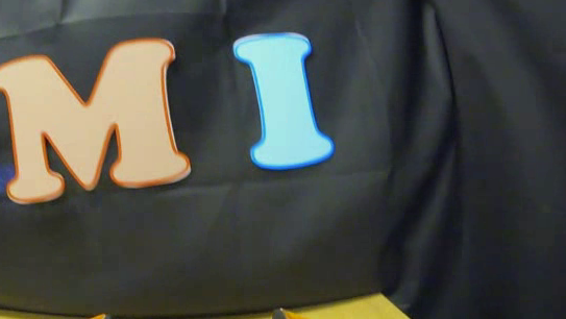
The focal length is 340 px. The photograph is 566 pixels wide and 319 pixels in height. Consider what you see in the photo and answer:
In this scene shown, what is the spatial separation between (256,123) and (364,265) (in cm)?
40.3

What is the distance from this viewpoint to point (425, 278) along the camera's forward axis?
0.69 m

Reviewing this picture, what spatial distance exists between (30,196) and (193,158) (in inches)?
13.73

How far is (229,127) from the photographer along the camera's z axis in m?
0.64

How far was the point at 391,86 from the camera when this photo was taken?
67.6cm

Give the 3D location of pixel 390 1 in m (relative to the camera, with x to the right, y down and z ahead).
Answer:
(0.286, -0.421, 0.695)

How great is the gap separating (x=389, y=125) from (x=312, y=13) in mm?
316

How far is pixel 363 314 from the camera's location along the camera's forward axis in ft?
1.97

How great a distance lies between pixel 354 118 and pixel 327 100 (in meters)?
0.07

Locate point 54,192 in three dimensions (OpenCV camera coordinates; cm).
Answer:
(-44.0, 7.0, 53.5)

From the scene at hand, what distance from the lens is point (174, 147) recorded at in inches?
24.11

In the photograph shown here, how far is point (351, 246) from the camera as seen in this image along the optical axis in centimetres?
66.2

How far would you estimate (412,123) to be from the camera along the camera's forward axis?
2.268 feet

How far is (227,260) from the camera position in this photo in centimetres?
61.7

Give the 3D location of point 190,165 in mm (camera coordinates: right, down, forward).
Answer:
(-175, 12, 614)

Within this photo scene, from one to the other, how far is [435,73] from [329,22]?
0.28 metres

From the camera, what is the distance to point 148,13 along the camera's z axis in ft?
1.94

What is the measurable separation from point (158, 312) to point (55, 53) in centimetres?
66.5
